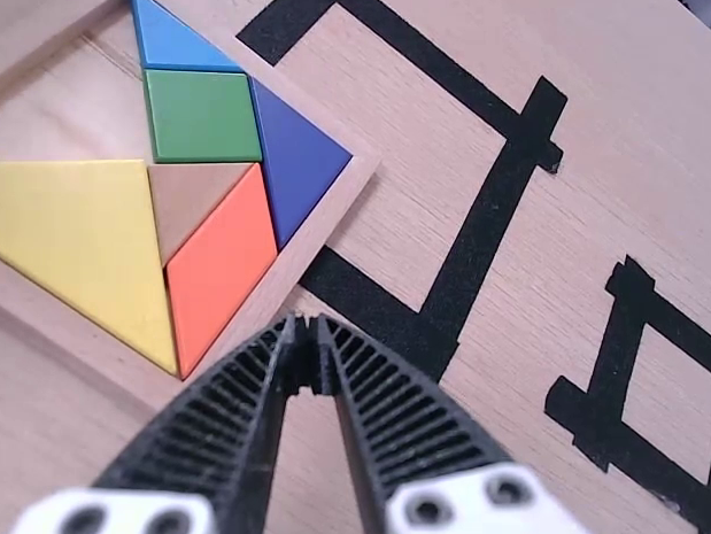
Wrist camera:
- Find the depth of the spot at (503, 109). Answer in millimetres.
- 251 mm
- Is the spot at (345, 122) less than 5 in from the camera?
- No
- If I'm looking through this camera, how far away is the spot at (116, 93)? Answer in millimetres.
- 177 mm
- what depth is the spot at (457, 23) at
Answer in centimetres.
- 25.9 cm
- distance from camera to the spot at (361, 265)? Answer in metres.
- 0.194 m
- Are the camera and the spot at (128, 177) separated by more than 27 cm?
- No
